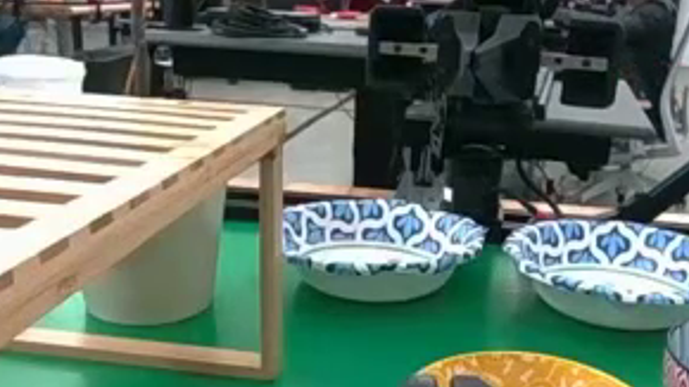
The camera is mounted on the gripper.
the surface at (174,373) vs the surface at (27,17), which is further away -> the surface at (27,17)
From the camera's point of view, is the surface at (198,174) or the surface at (578,148) farther away? -> the surface at (578,148)
Would the surface at (609,129) be farther from the viewpoint than the surface at (407,188)? (Y/N) -> Y
Depth estimate for the surface at (345,324), please. Use cm. -> 55.3 centimeters
Give me the direct distance from the surface at (407,188) to the surface at (345,324). Use cm. -> 34.6 centimeters
